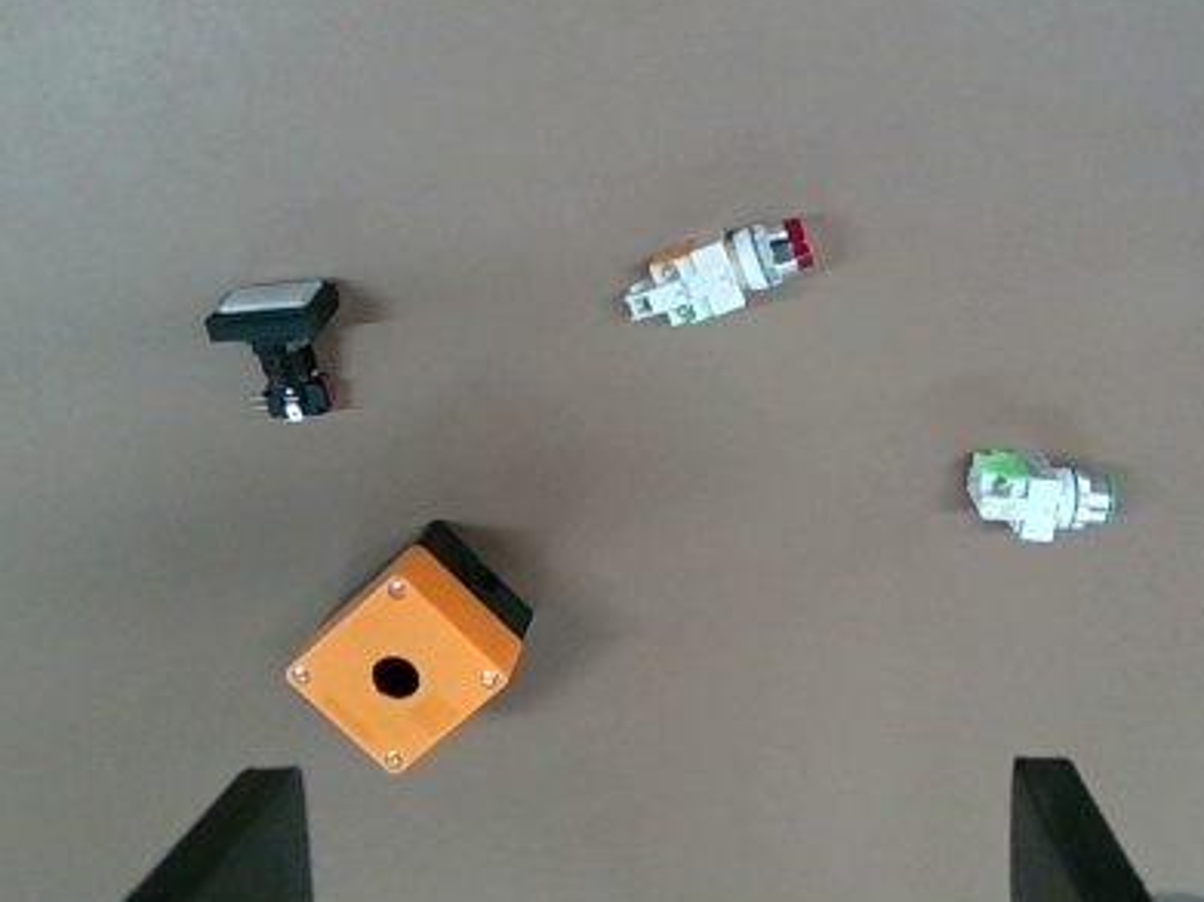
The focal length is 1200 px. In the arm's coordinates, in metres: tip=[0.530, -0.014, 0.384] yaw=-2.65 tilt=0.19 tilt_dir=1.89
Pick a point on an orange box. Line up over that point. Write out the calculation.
Orange box: at (420, 648)
Spot straight below the gripper: (746, 253)
Offset right in the picture ≈ -0.148 m
Offset up in the picture ≈ -0.172 m
Picture right, in the arm's axes = (cos(yaw), sin(yaw)) = (cos(-2.65), sin(-2.65)) = (-0.882, -0.472)
Picture up, in the arm's axes = (-sin(yaw), cos(yaw)) = (0.472, -0.882)
Move = offset right × picture right + offset up × picture up = -0.148 × (-0.882, -0.472) + (-0.172) × (0.472, -0.882) = (0.049, 0.222) m
Target = tip + move = (0.530, -0.014) + (0.049, 0.222) = (0.579, 0.208) m
Distance to move = √(0.049² + 0.222²) = 0.227 m
Lined up to begin with (within 0.02 m)? 0.227 ≥ 0.02, so no
